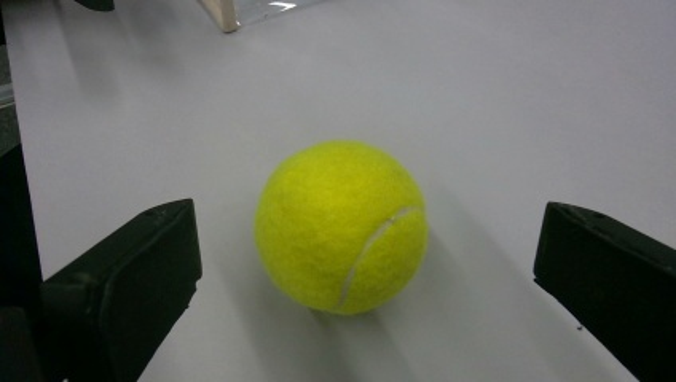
Prompt: depth of the yellow tennis ball
In inches, please. No need to be exact. Format: JSON
Response: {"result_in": 4}

Prompt: Is the yellow tennis ball's width bigger than 1 in? Format: JSON
Response: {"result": true}

